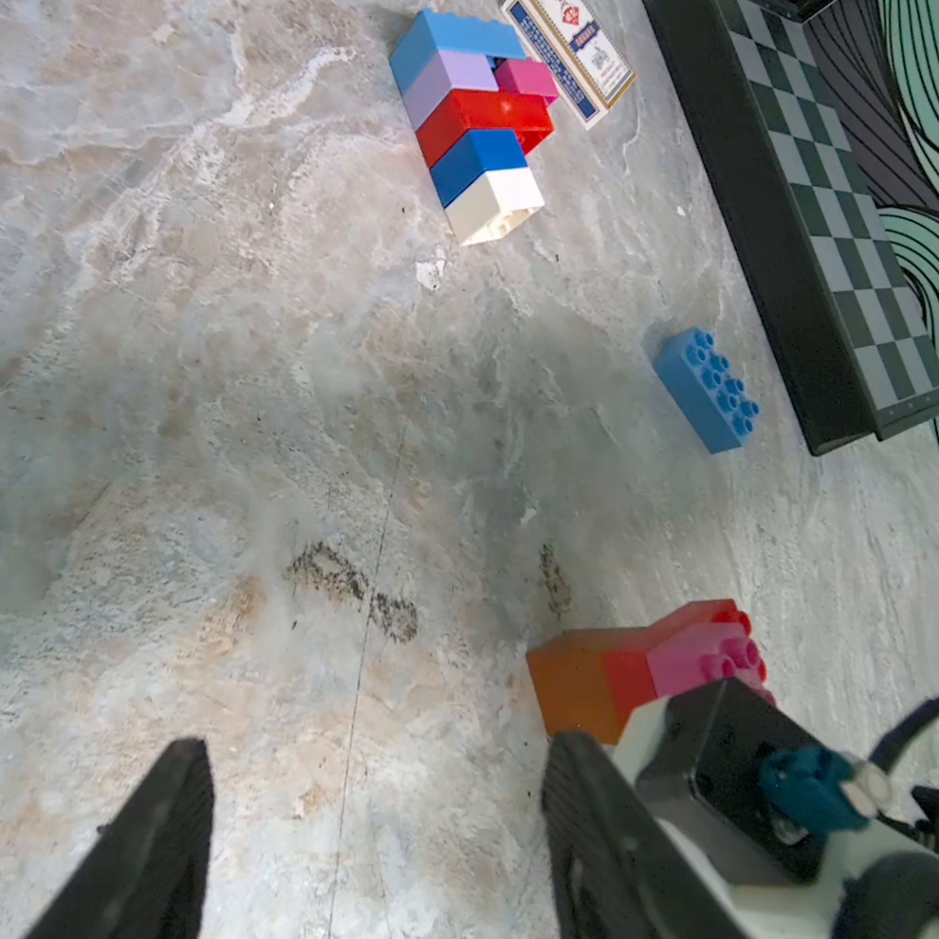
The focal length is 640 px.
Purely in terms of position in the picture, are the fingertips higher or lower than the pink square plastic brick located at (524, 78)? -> lower
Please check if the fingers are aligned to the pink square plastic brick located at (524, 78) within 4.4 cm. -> no
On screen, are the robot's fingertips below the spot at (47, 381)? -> yes
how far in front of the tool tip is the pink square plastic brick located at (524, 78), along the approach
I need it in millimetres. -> 302 mm
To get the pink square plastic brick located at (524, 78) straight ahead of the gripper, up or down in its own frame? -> up
